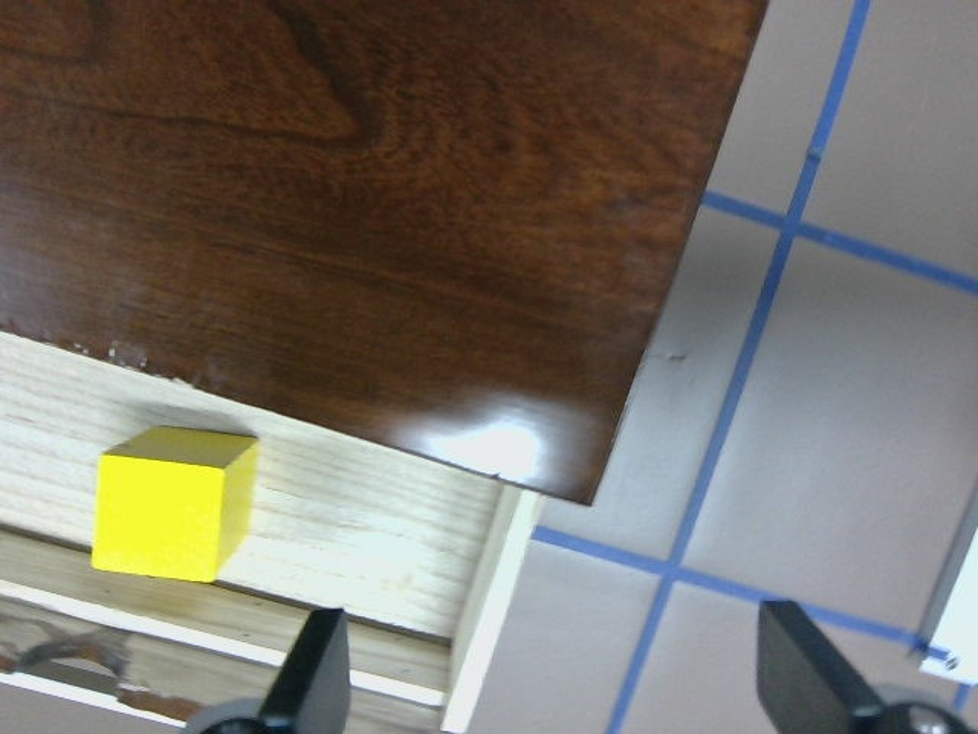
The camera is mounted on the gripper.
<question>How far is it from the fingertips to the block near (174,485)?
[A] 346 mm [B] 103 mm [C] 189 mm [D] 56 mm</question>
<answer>C</answer>
